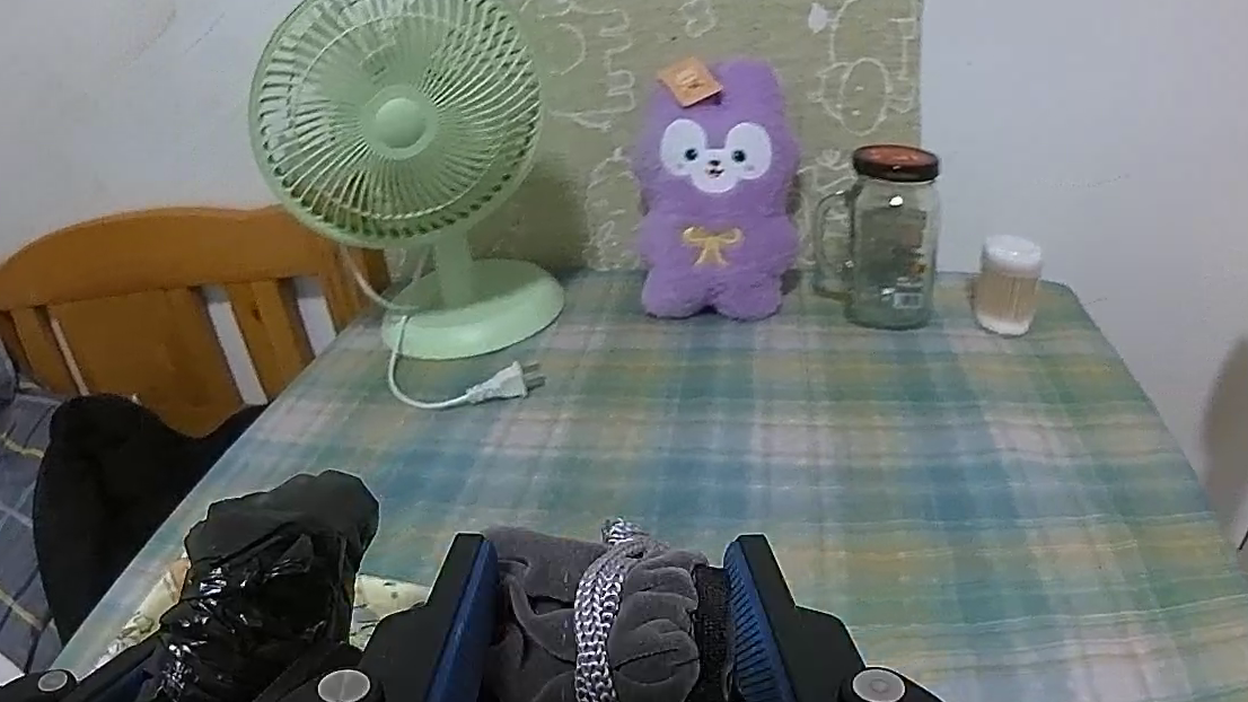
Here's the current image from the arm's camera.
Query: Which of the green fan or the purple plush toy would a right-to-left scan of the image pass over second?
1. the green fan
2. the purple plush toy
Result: 1
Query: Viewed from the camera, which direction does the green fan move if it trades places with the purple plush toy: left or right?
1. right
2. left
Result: 1
